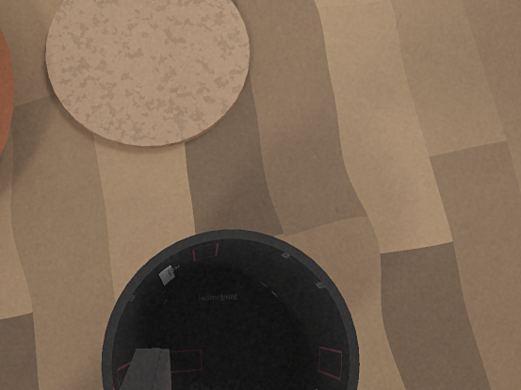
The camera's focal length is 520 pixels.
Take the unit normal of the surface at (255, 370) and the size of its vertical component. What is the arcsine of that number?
90 deg
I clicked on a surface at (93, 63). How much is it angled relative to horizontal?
0 deg
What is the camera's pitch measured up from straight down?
14 deg
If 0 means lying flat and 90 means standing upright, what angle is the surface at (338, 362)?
88 deg
